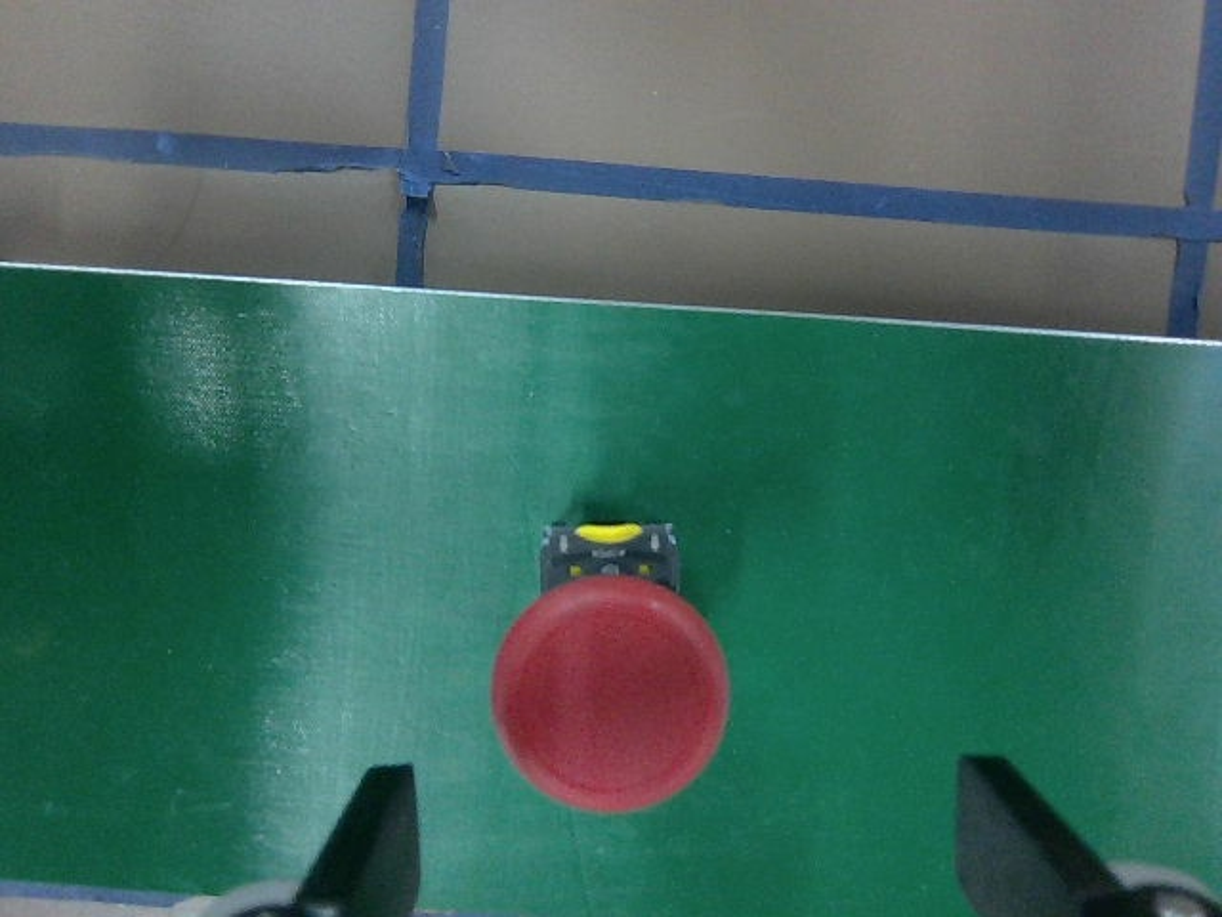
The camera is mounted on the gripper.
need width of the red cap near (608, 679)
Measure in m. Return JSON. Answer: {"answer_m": 0.049}
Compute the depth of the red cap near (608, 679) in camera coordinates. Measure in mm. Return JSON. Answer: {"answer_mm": 181}
